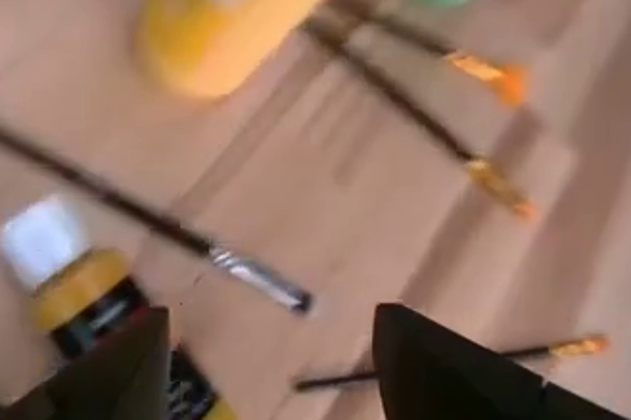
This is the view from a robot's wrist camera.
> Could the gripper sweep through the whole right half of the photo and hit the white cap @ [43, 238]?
no
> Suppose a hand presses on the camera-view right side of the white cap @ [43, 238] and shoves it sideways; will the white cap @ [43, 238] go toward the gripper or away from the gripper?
away from the gripper
